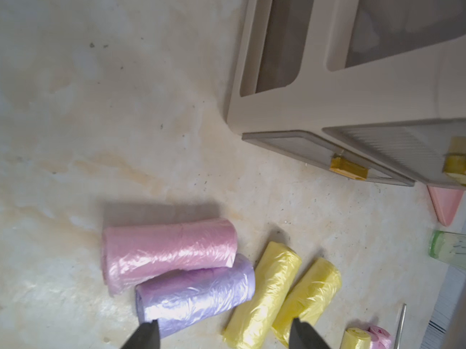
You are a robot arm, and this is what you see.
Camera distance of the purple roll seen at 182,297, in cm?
17.6
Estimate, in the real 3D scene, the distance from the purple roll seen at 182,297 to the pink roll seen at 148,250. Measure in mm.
45
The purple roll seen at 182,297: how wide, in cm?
3.7
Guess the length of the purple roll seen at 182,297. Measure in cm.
9.7
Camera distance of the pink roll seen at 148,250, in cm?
15.8
